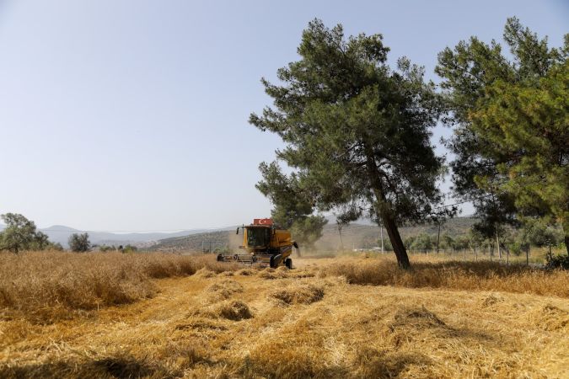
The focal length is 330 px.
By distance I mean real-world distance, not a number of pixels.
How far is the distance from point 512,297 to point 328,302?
15.2 ft

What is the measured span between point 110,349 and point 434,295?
837cm

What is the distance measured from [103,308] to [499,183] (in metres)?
13.4

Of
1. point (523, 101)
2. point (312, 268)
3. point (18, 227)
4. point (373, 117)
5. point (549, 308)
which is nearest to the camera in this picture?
point (549, 308)

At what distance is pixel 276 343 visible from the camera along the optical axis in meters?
4.89

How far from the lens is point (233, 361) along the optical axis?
4180mm

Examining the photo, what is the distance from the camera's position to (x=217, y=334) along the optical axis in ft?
17.9

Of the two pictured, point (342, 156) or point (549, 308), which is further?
point (342, 156)

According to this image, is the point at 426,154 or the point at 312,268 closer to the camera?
the point at 426,154

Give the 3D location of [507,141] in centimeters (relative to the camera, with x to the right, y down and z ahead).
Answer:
(734, -157, 1101)

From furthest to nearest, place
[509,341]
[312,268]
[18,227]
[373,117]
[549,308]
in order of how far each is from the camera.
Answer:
[18,227]
[312,268]
[373,117]
[549,308]
[509,341]

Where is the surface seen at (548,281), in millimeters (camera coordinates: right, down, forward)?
(7827, 2738, 9898)

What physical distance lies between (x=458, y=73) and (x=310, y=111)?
22.7 ft

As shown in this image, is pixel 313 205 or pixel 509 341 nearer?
pixel 509 341

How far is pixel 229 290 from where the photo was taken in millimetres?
9617

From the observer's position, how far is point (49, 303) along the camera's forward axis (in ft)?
20.9

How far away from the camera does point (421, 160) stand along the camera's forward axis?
14.3m

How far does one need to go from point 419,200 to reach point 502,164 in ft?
12.7

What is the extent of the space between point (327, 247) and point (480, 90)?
49.9 meters

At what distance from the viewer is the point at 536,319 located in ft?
18.7

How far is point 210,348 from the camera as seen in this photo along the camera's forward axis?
477 centimetres

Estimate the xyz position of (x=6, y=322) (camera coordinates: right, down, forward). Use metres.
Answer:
(-4.38, 2.09, 5.25)

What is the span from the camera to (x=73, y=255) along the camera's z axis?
50.4ft
